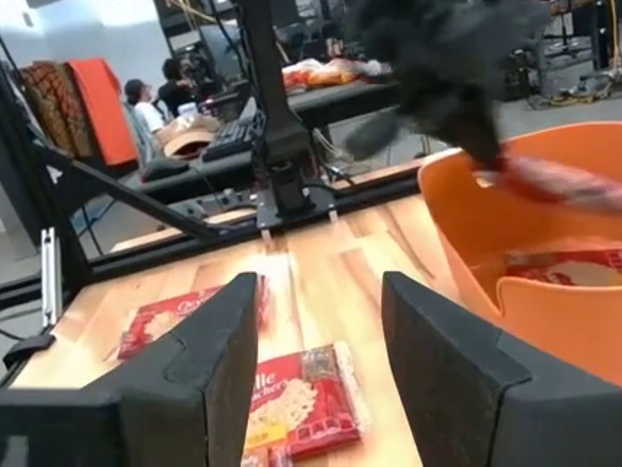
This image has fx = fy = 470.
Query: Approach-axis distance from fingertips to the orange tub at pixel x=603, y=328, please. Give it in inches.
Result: That'd be 3.7 in.
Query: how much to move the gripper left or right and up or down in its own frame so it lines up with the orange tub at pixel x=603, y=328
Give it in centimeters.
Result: The in-plane displacement from the gripper axis to the orange tub at pixel x=603, y=328 amounts to 14.6 cm right and 7.8 cm down.
